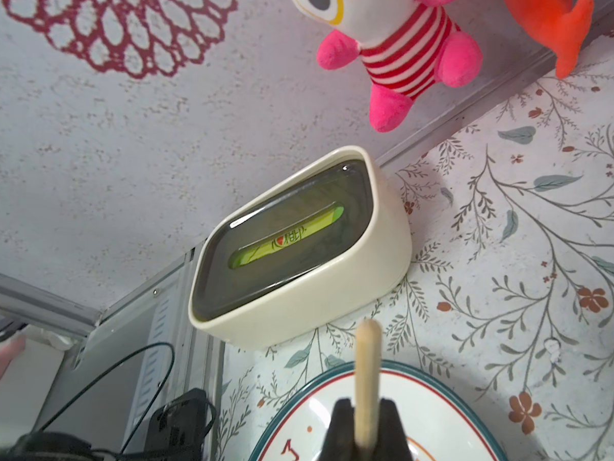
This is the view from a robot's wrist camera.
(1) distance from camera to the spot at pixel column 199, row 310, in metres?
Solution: 0.313 metres.
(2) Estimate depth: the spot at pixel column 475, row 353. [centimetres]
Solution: 21.3 centimetres.
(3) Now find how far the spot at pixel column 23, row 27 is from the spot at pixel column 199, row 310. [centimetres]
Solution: 27.9 centimetres.
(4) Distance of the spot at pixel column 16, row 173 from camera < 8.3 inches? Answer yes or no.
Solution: No.
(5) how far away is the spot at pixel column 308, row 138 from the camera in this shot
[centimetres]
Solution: 43.5 centimetres.
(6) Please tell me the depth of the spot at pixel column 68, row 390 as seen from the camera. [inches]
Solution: 21.4 inches.
